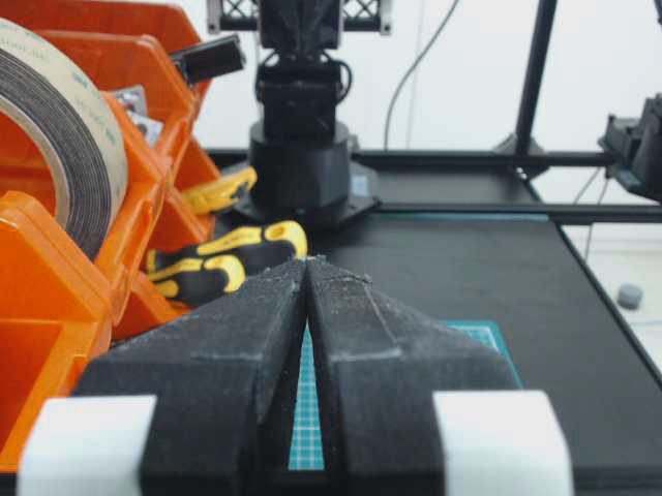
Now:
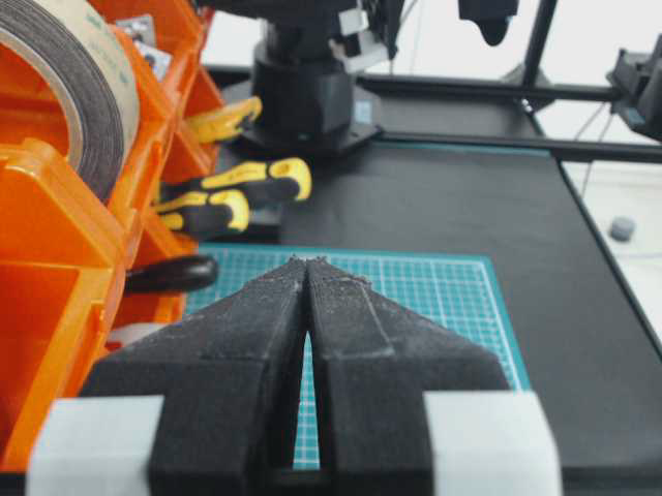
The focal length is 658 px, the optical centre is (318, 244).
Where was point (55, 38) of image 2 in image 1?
[40, 95]
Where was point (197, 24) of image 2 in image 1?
[188, 94]
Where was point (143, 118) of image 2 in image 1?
[132, 179]
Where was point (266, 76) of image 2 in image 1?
[262, 154]
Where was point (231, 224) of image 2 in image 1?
[226, 289]
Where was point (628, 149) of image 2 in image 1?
[628, 209]
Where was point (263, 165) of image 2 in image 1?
[258, 230]
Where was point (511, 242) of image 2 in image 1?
[516, 305]
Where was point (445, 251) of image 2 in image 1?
[449, 317]
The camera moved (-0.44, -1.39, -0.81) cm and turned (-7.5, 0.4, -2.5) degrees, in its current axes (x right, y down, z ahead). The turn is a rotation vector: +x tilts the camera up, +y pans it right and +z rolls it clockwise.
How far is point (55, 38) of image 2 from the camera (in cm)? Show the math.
Same point in image 1: (40, 95)
Lens distortion: small
Corrected for the turn = (40, 95) rotated by (7.5, -0.4, 2.5) degrees = (32, -12)
Disparity in y = -12 − 38 = -50 px
Pixels from centre = -12 − 244 = -256 px
Depth = (focal length × move down − pixels from centre × move ahead) ÷ disparity = (658 × (-1.39) − (-256) × (-0.81)) ÷ (-50) = (-914.62 − 207.36) ÷ (-50) = -1121.98 ÷ (-50) = 22.4 cm
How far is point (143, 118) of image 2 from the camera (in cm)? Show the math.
Same point in image 1: (132, 179)
Lens distortion: small
Corrected for the turn = (132, 179) rotated by (7.5, -0.4, 2.5) degrees = (128, 82)
Disparity in y = 82 − 118 = -36 px
Pixels from centre = 82 − 244 = -162 px
Depth = (focal length × move down − pixels from centre × move ahead) ÷ disparity = (658 × (-1.39) − (-162) × (-0.81)) ÷ (-36) = (-914.62 − 131.22) ÷ (-36) = -1045.84 ÷ (-36) = 29.1 cm
